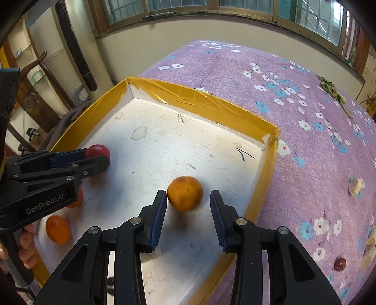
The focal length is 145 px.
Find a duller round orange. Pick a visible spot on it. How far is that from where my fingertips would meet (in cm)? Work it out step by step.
Where the fingertips would meet: at (187, 196), depth ≈ 12.9 cm
Duller round orange: at (185, 196), depth ≈ 10.8 cm
Forward = object depth − fingertip depth = 10.8 − 12.9 = -2.1 cm
Right of the fingertips ≈ -0.2 cm
Down from the fingertips ≈ -0.6 cm
Total distance = √(forward² + right² + down²) = √((-2.1)² + (-0.2)² + (-0.6)²) = 2.2 cm
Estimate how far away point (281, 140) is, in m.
0.157
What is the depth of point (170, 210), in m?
0.133
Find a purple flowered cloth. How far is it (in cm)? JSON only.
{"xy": [305, 164], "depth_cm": 14.3}
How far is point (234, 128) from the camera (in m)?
0.166
